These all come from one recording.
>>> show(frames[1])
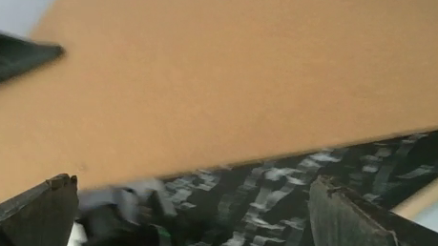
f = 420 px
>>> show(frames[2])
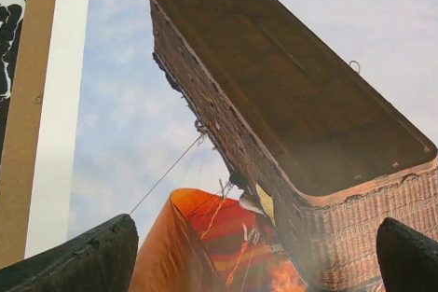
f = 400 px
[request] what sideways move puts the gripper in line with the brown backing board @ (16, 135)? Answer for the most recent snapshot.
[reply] Left: 11.5 cm.
